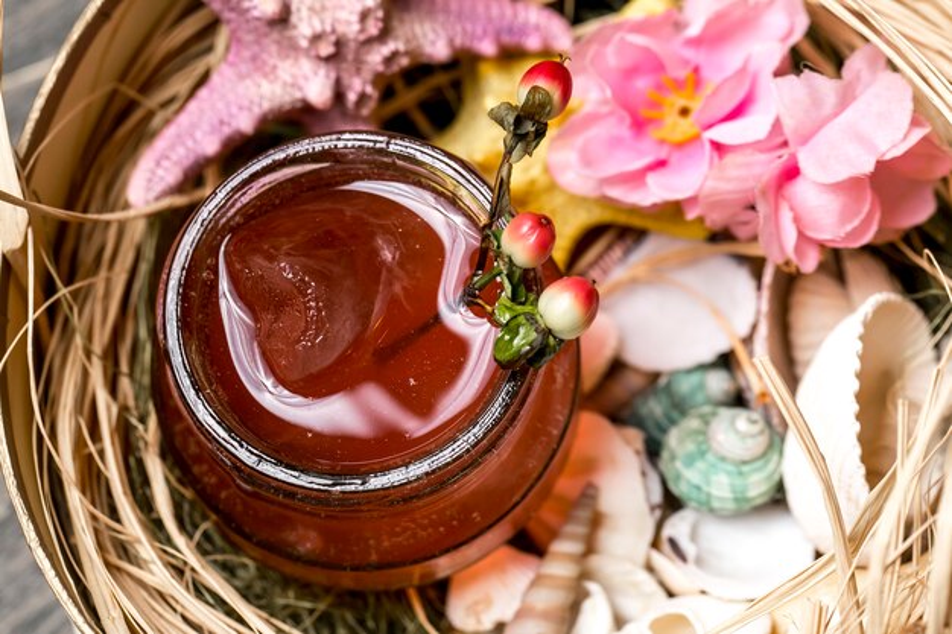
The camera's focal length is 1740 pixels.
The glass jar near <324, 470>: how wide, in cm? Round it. approximately 8 centimeters
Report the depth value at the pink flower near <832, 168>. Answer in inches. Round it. approximately 13 inches
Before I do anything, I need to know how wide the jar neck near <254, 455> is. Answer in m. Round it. approximately 0.06 meters
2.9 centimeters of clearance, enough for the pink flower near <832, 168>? no
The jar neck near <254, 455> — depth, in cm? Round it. approximately 31 centimeters
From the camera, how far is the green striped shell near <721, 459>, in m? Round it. approximately 0.36 meters
